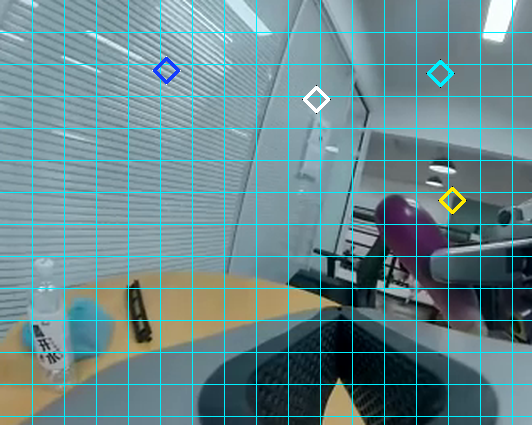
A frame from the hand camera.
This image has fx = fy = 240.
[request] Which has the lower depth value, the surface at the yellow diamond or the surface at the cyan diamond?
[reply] surface at the cyan diamond
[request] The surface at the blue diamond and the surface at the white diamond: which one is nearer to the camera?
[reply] surface at the blue diamond
